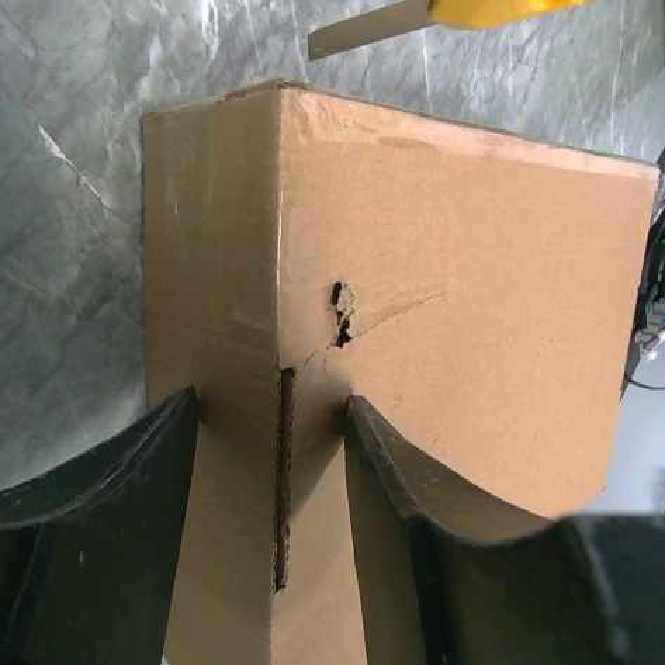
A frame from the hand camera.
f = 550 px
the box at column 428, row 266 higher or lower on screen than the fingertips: Higher.
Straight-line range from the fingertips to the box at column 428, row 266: 6 cm.
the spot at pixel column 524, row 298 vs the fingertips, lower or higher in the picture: Higher.
